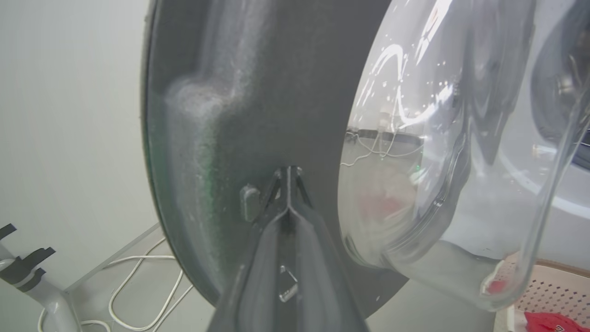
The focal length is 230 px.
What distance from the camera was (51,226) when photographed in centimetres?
64.9

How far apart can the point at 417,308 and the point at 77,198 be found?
1.01m

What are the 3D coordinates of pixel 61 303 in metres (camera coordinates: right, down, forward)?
(-0.681, 0.424, 0.630)

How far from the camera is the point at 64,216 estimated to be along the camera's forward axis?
67.3cm

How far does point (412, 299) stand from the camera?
53.4 cm

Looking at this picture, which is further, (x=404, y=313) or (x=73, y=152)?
(x=73, y=152)

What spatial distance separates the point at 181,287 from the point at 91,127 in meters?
0.59

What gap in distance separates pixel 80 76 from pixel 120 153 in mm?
260

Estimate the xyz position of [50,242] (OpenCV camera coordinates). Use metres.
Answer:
(-0.733, 0.249, 0.654)

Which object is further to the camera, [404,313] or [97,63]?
[97,63]

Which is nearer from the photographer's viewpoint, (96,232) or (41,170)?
(41,170)

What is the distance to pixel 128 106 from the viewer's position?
756 millimetres

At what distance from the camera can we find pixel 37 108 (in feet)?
1.86

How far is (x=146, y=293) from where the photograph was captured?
0.76m

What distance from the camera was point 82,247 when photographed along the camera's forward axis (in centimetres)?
73.4

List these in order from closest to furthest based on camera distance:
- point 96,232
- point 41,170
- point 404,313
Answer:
point 404,313 → point 41,170 → point 96,232

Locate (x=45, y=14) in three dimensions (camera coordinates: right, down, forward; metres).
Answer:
(-0.637, -0.377, 0.542)

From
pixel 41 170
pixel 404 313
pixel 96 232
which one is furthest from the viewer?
pixel 96 232

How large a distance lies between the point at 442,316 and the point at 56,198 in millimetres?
1077

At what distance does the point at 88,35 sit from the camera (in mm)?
615

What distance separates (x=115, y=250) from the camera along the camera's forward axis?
82.7 centimetres

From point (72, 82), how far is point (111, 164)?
0.890 ft

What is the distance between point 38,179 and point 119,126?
0.26 m
